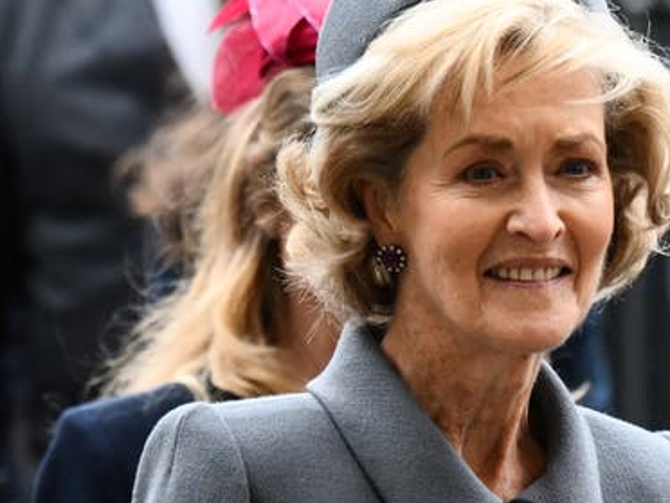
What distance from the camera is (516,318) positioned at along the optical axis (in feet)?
16.4

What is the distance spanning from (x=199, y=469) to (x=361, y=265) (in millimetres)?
368

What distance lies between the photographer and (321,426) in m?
5.14

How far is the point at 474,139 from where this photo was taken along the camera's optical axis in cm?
495

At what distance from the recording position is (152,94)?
34.7 feet

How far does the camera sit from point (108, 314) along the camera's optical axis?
33.5 ft

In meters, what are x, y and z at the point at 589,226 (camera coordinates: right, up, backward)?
(0.24, 0.02, -5.04)

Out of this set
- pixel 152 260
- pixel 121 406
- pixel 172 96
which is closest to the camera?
pixel 121 406

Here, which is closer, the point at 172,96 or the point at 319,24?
the point at 319,24

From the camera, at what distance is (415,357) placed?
5.20m

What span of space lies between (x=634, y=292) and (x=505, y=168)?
371 inches

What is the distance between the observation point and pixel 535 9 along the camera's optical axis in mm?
4984

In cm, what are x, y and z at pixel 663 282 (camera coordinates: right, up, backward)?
(89, -8, -1454)

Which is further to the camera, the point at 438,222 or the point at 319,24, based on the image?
the point at 319,24

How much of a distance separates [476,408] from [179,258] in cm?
217

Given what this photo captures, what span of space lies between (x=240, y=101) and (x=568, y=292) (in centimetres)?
165

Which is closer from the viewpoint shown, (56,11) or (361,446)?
(361,446)

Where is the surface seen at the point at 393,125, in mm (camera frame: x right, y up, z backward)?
(55, 118, -5028)

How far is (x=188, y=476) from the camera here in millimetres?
4946

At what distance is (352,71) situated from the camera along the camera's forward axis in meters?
5.04

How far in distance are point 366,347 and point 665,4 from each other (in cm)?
942

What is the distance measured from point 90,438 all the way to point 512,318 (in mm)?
1197

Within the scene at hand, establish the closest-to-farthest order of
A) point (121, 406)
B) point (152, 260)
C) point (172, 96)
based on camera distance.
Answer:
point (121, 406) → point (152, 260) → point (172, 96)
